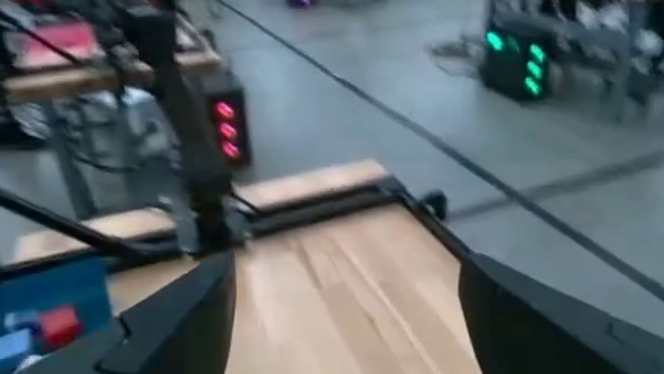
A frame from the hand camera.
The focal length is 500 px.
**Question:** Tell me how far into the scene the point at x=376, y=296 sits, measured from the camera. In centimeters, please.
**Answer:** About 76 centimeters

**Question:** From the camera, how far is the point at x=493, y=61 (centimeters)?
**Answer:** About 391 centimeters

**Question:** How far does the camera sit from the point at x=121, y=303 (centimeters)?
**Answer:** About 75 centimeters

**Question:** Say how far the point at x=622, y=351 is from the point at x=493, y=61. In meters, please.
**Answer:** About 4.15 meters

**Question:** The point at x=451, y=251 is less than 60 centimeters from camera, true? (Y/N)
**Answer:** N

